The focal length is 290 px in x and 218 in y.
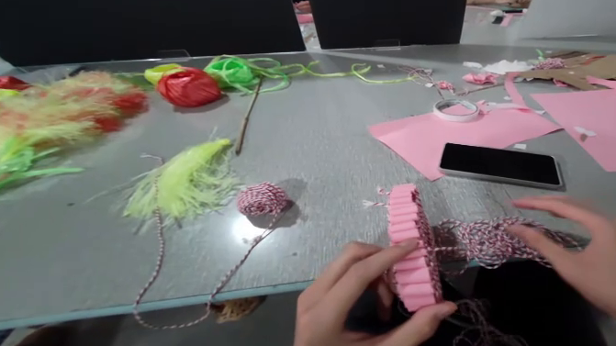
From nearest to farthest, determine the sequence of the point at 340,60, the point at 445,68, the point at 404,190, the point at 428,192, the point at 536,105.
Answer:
the point at 404,190 < the point at 428,192 < the point at 536,105 < the point at 445,68 < the point at 340,60

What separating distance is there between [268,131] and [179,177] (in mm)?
171

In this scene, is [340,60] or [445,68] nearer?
[445,68]

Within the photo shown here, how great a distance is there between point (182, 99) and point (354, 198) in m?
0.490

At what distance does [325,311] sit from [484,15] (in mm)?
1741

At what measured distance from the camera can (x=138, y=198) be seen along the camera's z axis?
1.614 ft

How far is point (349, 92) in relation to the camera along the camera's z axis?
0.650 m

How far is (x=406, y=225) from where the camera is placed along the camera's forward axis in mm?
238

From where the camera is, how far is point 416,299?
0.211m

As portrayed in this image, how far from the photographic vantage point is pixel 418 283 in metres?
0.209

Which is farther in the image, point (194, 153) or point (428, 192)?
point (194, 153)

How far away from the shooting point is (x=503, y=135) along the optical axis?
1.381ft

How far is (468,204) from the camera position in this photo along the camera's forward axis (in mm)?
341

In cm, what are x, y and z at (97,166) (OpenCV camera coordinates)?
(-32.6, -2.5, 61.2)

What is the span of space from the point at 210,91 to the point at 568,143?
0.725 meters

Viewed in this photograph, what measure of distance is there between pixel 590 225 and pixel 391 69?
2.241 feet

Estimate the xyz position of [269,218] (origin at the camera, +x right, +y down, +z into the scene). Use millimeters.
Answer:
(-40, 70, 398)

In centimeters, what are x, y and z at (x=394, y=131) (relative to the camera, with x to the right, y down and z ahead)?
(14.8, -9.4, 49.0)

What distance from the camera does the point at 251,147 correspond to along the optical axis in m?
0.543

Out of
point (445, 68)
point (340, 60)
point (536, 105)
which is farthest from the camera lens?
point (340, 60)

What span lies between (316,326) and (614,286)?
204mm

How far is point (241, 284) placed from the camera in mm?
350

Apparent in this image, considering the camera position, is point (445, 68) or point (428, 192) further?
point (445, 68)
